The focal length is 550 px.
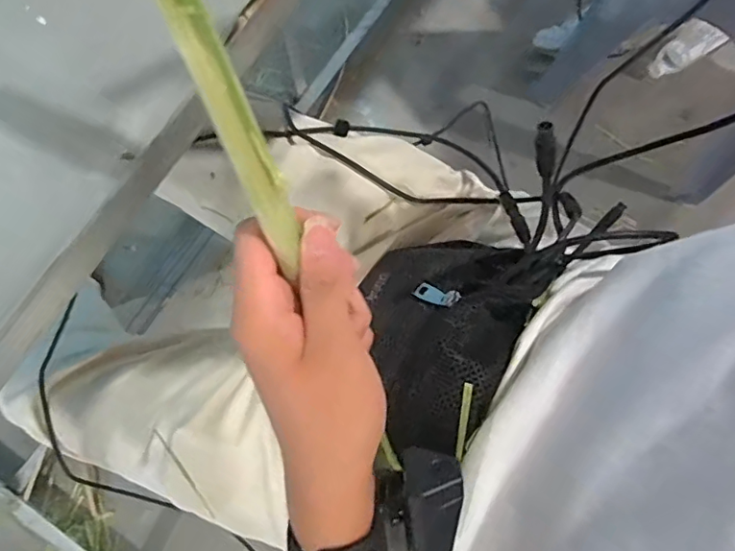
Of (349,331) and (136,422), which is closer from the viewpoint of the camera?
(349,331)

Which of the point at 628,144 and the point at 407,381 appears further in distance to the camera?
the point at 628,144

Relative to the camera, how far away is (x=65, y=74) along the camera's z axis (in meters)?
0.285

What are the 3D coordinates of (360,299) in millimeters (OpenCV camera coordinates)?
(-4, 13, 296)

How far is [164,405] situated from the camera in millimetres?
507

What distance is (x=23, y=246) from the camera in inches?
10.22

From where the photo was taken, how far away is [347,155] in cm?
49.5

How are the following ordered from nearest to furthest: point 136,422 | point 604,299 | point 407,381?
point 604,299, point 407,381, point 136,422

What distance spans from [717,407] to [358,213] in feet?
1.089

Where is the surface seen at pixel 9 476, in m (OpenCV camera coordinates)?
(-0.632, 0.355, 0.952)

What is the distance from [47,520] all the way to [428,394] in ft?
3.127

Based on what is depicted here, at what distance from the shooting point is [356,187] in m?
0.493

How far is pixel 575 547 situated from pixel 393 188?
329mm

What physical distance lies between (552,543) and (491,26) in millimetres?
1173

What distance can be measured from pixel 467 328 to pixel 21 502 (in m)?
0.990

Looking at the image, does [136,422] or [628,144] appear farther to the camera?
[628,144]

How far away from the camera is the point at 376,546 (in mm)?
260

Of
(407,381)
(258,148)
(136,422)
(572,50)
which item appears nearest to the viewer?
(258,148)

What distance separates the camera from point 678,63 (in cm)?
113.5

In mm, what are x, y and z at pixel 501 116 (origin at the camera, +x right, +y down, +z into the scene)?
(280, -334, 1155)

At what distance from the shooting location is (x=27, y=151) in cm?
27.5

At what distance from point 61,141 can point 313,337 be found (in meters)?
0.168

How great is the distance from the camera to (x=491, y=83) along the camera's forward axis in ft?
3.820
